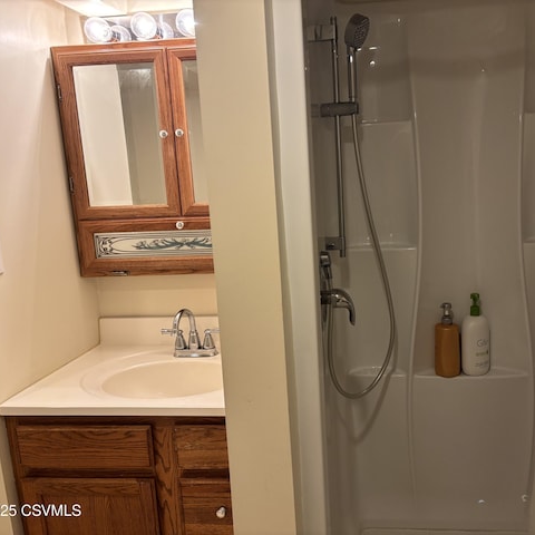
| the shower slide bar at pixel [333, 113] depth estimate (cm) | 214 |
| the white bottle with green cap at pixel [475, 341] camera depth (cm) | 228 |
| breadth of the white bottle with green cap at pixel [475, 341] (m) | 0.08 |
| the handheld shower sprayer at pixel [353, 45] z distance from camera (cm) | 214 |
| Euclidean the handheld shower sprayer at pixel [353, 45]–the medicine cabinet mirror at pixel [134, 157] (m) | 0.68 |
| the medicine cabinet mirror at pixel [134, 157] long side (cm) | 64 |
